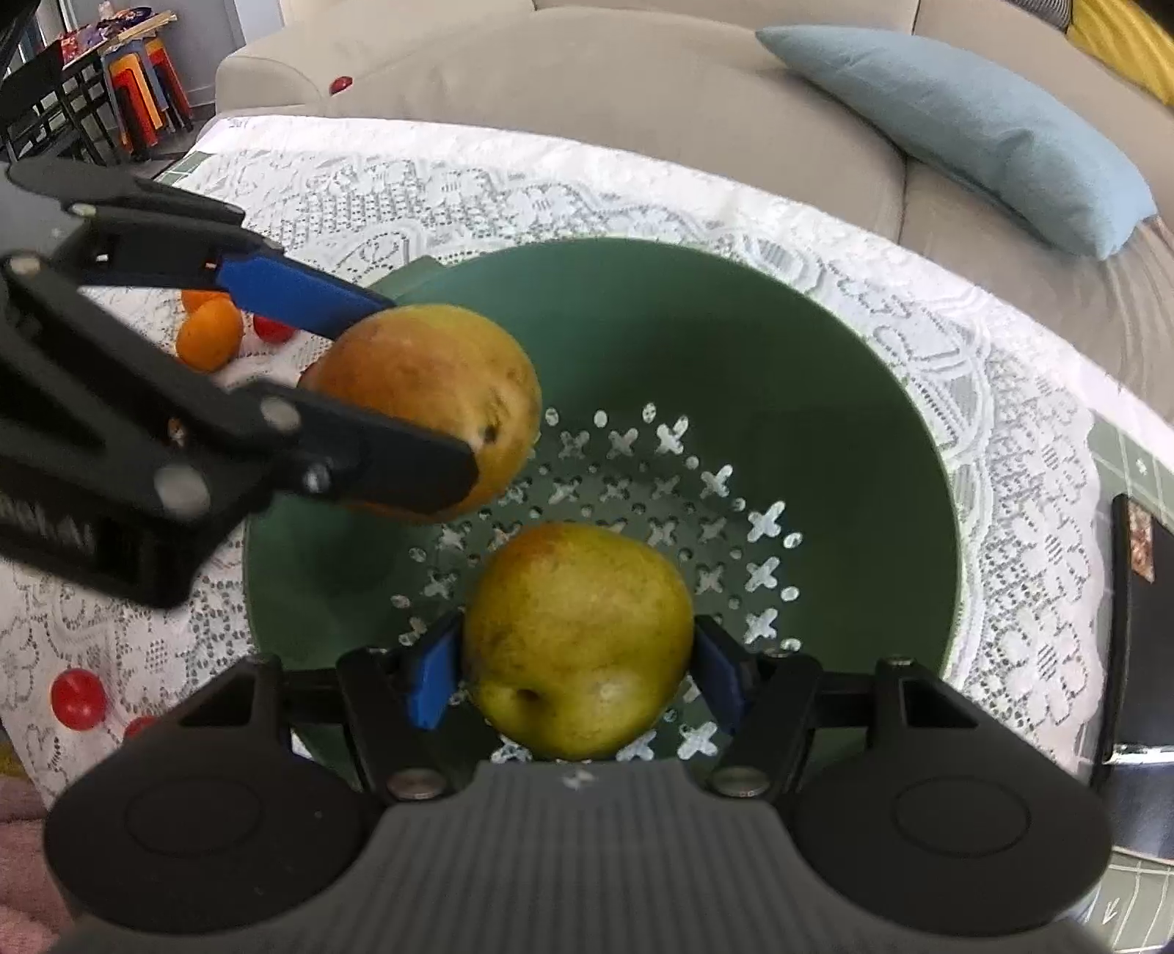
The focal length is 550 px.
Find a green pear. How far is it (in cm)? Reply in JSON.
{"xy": [577, 650], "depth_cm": 11.0}
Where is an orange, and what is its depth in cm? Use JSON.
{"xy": [210, 336], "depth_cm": 25.1}
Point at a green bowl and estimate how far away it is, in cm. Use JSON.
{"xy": [752, 402], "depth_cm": 20.3}
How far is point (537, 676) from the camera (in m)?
0.110
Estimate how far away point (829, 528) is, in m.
0.186
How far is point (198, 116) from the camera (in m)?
1.698
